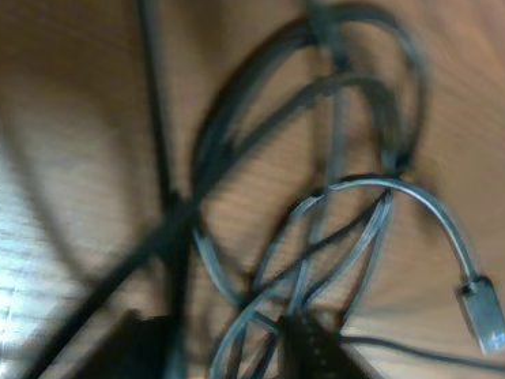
By how much, and which way, is the plug seen at (x=478, y=295) off to the side of the gripper in inches?
right by 6.6

How far forward until the jaws are level with the plug seen at (x=478, y=295) in inches?
6.1

